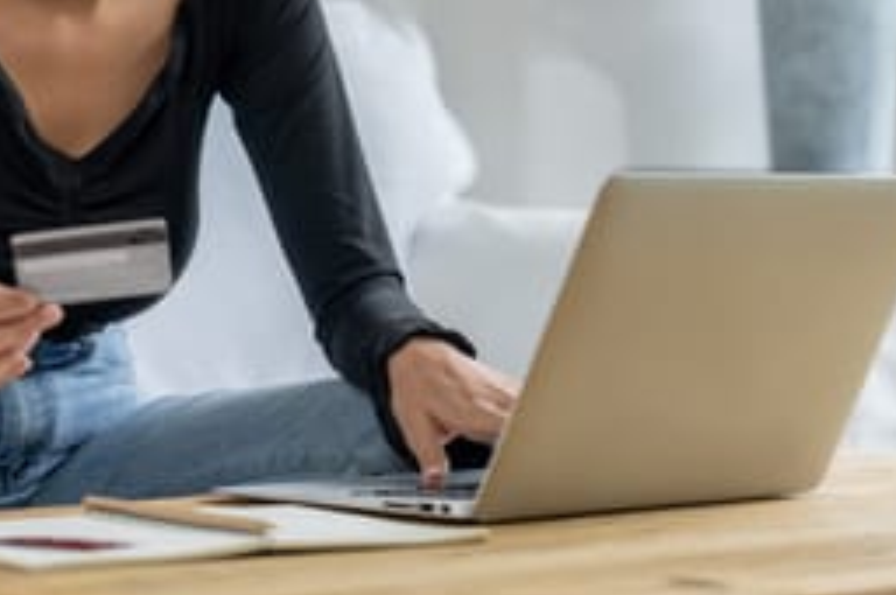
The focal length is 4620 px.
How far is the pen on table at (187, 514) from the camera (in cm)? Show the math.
Opposite edges: (84, 499), (271, 526)
Actual size ≈ 11.0 cm
Size in the image = √((271 − 84)² + (526 − 499)²) = 189 px
Depth = focal length × actual size / size in the image = 4620 × 11.0 / 189 = 268.9 cm
